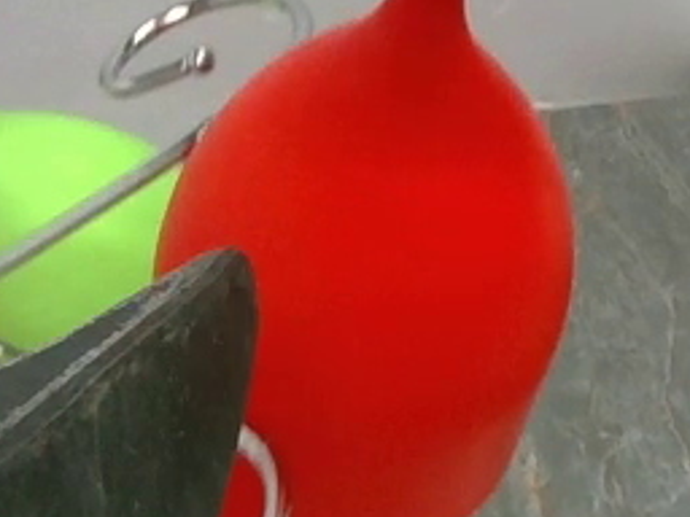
Would you say the spot at (316, 227) or the spot at (12, 459) is farther from the camera? the spot at (316, 227)
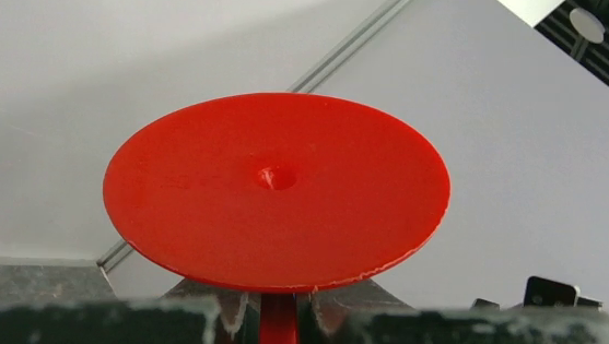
Would you say the spot at (481, 61) or the spot at (162, 235) is farther from the camera? the spot at (481, 61)
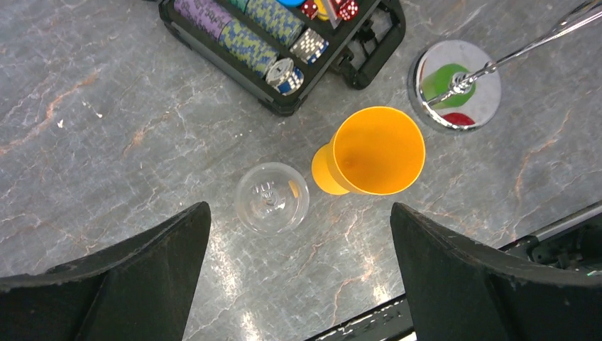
Would you say the spot at (248, 128) or the spot at (419, 283) is farther from the camera? the spot at (248, 128)
